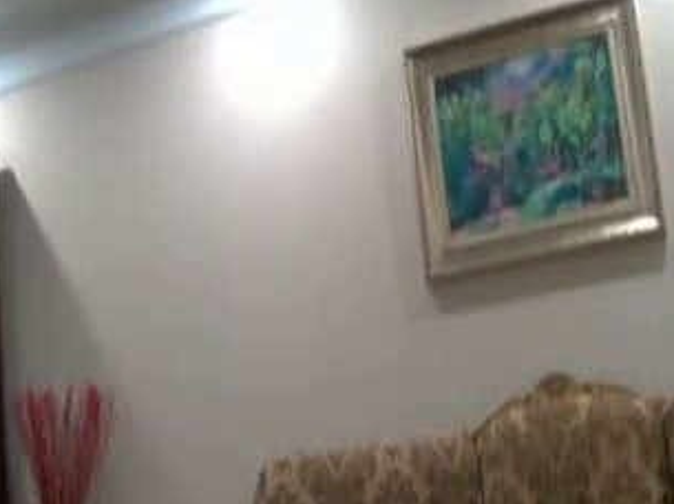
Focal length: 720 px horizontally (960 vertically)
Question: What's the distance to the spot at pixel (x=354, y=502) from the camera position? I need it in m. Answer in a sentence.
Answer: The spot at pixel (x=354, y=502) sits about 2.26 metres away.

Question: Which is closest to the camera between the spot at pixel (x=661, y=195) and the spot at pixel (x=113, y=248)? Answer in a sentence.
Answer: The spot at pixel (x=661, y=195) is nearer.

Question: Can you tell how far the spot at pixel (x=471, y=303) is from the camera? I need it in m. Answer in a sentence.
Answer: It's roughly 2.59 metres from the lens.

